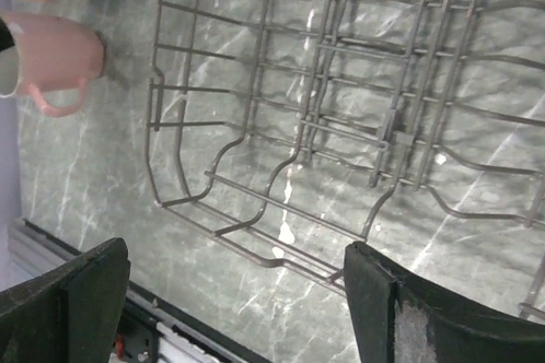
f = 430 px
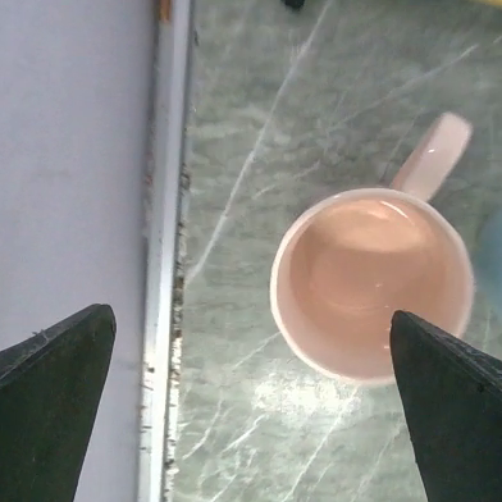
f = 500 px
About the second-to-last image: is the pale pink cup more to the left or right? Left
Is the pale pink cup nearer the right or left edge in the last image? Right
